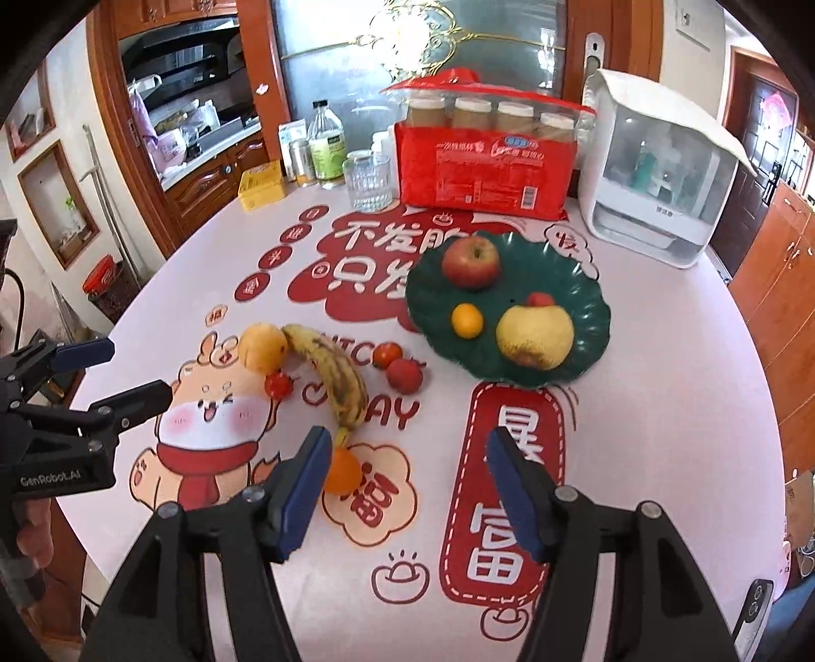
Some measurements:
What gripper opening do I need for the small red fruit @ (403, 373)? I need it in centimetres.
3.3 cm
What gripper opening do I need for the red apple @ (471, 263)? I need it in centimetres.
6.5 cm
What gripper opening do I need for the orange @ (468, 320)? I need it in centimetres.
3.3 cm
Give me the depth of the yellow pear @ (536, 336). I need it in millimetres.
248 mm
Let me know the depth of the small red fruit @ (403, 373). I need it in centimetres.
27.4 cm
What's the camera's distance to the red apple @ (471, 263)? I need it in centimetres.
32.3 cm
